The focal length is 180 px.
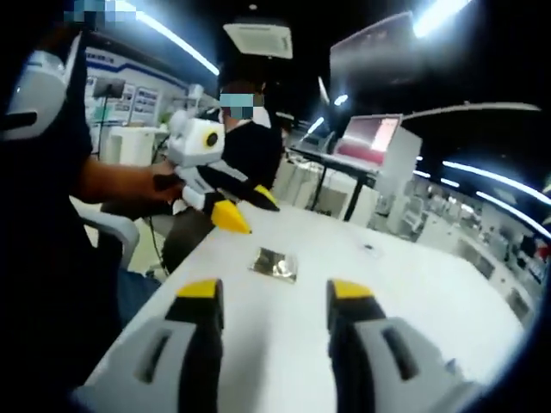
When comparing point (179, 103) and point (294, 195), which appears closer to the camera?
point (294, 195)

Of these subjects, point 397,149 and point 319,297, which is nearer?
point 319,297

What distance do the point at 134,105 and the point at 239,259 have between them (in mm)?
5684

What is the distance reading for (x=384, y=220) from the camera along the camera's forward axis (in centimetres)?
368.7

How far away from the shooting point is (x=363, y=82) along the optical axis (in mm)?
591

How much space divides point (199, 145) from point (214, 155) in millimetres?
36

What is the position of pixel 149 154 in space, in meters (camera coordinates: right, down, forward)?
(-1.922, -0.752, 2.211)

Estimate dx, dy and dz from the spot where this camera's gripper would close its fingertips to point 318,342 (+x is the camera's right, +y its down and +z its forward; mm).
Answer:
(33, 83, 9)

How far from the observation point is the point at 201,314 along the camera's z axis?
67mm

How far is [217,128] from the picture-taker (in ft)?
0.77

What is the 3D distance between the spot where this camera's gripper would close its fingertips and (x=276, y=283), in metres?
0.10

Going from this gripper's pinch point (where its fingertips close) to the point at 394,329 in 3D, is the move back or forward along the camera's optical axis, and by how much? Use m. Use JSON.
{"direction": "back", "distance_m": 0.083}

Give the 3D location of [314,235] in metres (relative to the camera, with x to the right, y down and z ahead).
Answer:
(0.087, 0.069, 0.382)

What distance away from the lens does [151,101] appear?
12.277ft

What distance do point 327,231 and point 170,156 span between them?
36.5 cm

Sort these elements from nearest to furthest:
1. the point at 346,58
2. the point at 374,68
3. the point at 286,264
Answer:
1. the point at 286,264
2. the point at 374,68
3. the point at 346,58

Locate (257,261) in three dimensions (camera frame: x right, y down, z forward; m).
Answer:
(-0.024, 0.082, 0.243)

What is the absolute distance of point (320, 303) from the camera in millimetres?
193

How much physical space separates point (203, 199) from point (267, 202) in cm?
9.4

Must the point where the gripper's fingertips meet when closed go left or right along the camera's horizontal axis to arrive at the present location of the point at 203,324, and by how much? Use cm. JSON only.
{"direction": "left", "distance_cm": 4.2}

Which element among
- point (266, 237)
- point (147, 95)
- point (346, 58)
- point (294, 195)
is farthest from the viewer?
point (147, 95)

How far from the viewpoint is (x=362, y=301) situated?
7.4cm

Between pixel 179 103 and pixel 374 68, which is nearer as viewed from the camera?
pixel 374 68

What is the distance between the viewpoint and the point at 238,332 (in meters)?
0.13

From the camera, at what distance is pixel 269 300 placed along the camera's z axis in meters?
0.18

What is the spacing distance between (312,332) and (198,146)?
0.27m

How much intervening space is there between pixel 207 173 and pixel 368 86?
29.29 inches
